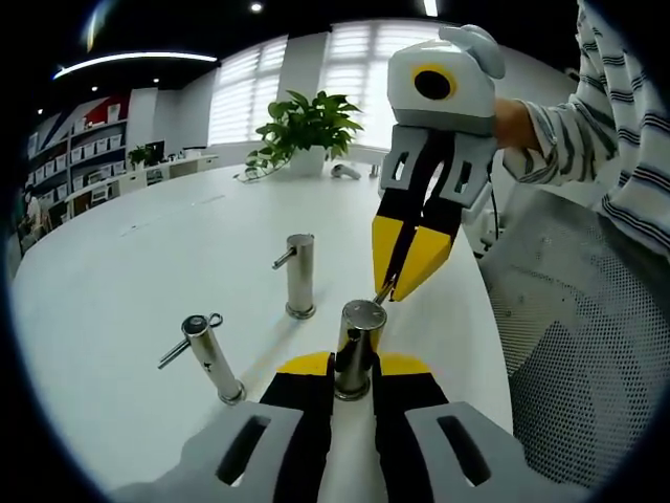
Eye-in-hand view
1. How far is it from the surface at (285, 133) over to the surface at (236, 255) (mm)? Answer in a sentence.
The 3D distance between the surface at (285, 133) and the surface at (236, 255) comes to 644 millimetres.
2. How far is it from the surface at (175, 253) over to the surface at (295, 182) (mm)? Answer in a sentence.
The 3D distance between the surface at (175, 253) and the surface at (295, 182) comes to 528 millimetres.
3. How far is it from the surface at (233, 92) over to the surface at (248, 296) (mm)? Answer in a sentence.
The 3D distance between the surface at (233, 92) and the surface at (248, 296) comes to 4055 millimetres.
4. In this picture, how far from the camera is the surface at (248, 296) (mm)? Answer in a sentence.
The distance from the camera to the surface at (248, 296) is 187 millimetres.
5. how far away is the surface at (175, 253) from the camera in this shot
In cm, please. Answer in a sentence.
In camera coordinates, the surface at (175, 253) has a depth of 22.9 centimetres.
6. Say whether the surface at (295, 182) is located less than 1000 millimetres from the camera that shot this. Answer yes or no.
Yes.
